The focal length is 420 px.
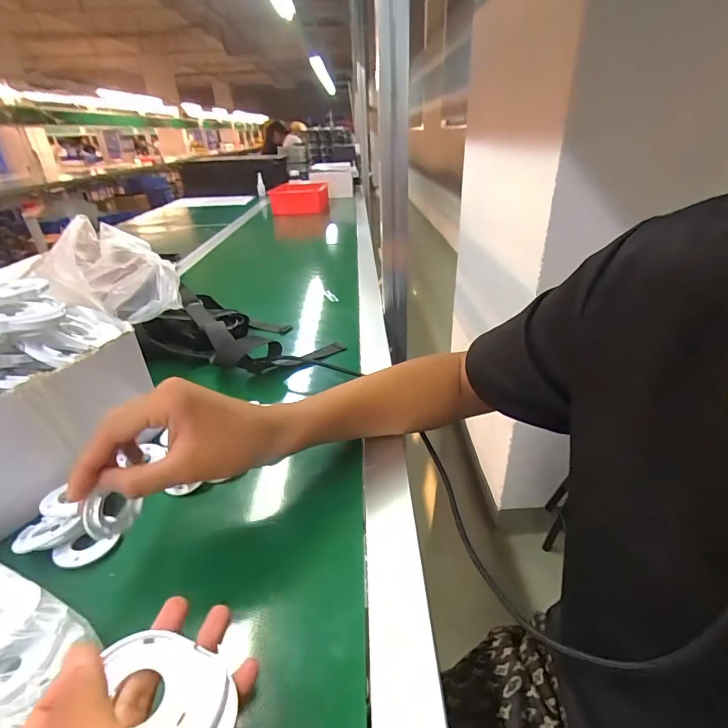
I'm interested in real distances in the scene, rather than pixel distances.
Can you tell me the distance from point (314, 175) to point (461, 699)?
1.927 m

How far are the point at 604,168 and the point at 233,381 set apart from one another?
0.795 metres

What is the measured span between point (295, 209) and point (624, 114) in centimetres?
115.5

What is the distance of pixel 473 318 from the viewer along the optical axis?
1852mm

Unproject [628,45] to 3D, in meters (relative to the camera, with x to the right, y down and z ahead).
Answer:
(0.429, -0.516, 0.678)

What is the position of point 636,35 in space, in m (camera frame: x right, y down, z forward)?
(0.434, -0.524, 0.667)

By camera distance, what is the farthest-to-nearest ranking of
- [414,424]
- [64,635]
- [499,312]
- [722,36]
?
[499,312]
[722,36]
[414,424]
[64,635]

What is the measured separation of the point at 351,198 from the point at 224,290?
82.4 centimetres

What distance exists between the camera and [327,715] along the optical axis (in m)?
0.221

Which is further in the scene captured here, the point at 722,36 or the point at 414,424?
the point at 722,36

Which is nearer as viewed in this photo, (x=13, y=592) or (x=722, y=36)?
(x=13, y=592)

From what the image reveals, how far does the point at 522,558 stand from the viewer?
1.376 metres

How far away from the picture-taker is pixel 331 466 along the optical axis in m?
0.378

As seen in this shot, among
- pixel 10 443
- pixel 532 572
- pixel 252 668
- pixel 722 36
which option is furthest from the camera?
pixel 532 572

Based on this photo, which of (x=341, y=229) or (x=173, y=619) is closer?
(x=173, y=619)

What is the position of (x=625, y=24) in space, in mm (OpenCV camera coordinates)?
(409, -530, 654)

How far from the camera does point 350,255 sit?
187.3cm

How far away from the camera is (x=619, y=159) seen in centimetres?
80.0

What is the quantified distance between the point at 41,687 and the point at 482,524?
4.603 ft

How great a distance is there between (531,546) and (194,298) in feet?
4.280

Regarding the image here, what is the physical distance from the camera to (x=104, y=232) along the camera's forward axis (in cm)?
51.3

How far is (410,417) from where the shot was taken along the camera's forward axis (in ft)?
1.306

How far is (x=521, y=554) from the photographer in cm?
138.1
